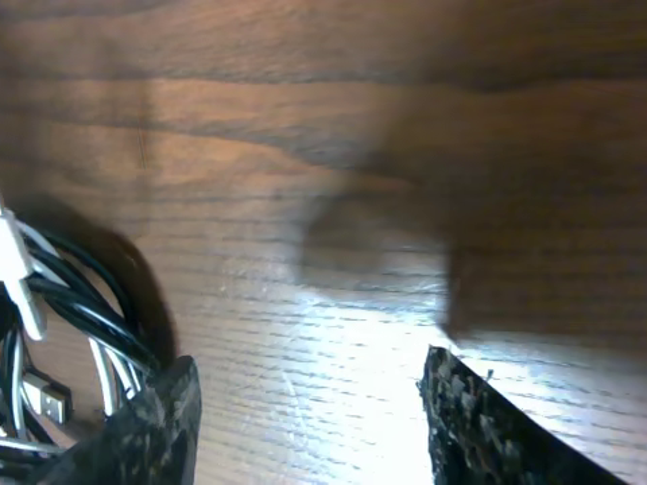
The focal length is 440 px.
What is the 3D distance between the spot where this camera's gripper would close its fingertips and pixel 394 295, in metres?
0.035

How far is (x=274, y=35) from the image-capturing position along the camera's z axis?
0.105 m

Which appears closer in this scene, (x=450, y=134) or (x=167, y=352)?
(x=450, y=134)

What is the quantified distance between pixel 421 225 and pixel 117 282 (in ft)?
0.340

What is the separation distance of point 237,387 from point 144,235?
2.25 inches

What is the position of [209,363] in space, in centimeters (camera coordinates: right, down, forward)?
(-3.7, 3.9, 14.1)

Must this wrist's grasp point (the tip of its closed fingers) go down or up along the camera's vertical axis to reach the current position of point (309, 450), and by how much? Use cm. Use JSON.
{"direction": "down", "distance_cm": 3.0}

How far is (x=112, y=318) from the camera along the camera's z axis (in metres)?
0.140

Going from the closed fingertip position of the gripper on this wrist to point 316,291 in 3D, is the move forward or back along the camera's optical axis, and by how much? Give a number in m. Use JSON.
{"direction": "forward", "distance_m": 0.024}

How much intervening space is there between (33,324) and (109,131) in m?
0.073

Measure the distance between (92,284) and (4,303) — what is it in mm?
46

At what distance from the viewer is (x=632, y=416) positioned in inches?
3.80

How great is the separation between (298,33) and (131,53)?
5.3cm

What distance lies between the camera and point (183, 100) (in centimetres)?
11.9

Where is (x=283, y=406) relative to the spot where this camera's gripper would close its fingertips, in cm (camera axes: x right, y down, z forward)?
(-0.7, 1.6, 3.9)

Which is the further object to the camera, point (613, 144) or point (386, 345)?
point (386, 345)

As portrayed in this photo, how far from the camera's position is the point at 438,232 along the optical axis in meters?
0.102

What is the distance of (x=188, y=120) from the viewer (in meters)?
0.121

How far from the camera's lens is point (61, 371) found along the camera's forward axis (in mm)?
175

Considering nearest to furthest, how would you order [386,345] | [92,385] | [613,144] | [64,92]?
[613,144], [386,345], [64,92], [92,385]

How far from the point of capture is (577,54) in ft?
0.276

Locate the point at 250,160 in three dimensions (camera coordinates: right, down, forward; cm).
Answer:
(-2.0, -2.2, 11.6)

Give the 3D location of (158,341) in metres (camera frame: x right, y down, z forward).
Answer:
(-0.057, 0.034, 0.148)

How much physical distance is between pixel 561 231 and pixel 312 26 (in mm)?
71

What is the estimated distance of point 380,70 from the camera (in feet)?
0.321

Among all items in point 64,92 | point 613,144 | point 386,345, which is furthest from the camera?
point 64,92
